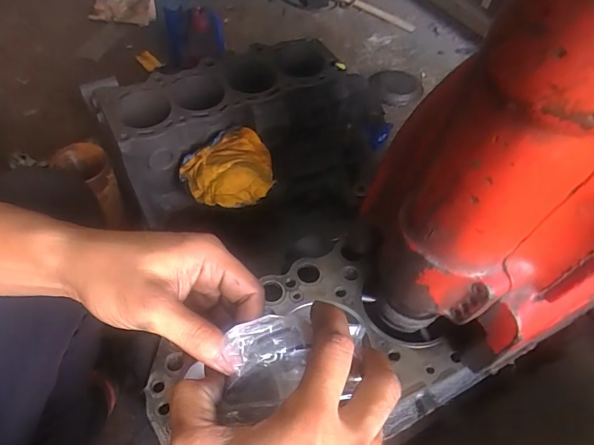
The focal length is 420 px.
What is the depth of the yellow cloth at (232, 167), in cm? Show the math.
Edge pixels: (193, 197), (267, 148)
True span: about 14.4 cm
Apparent span = sqrt((267 - 193)^2 + (197 - 148)^2) = 89 px
Distance from the camera = focal length * true span / apparent span = 420 * 14.4 / 89 = 68.0 cm
